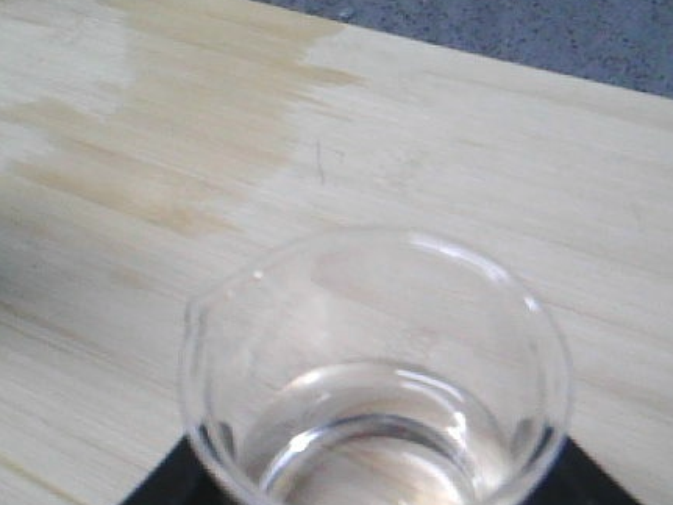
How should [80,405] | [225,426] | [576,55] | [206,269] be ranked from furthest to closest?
[576,55] → [206,269] → [80,405] → [225,426]

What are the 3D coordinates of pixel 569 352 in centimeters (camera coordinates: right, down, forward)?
(5.1, 2.2, 16.5)

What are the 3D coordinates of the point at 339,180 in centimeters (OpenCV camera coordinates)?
(0.1, -2.0, 21.6)

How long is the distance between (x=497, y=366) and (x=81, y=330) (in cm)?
10.1

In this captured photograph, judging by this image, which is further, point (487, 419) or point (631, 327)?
point (631, 327)

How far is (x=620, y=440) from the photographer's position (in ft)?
0.49

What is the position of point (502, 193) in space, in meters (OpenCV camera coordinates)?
(0.045, -0.016, 0.207)

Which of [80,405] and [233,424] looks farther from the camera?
[80,405]

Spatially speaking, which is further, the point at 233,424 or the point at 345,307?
the point at 345,307

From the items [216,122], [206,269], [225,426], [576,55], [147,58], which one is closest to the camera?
[225,426]

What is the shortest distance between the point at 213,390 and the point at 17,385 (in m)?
0.07

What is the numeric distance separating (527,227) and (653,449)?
0.225 ft

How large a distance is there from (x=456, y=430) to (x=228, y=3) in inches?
8.57

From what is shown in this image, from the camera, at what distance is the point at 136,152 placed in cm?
23.1

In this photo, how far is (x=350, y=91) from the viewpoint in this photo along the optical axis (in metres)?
0.25

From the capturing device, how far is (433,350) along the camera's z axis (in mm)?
129

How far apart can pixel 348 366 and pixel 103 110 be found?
0.507 feet

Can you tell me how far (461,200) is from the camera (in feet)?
0.68

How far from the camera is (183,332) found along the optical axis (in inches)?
7.02

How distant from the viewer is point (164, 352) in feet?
0.57

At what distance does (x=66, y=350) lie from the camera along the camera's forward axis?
177mm

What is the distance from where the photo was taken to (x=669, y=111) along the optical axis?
22.9 centimetres

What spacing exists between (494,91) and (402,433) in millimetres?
149
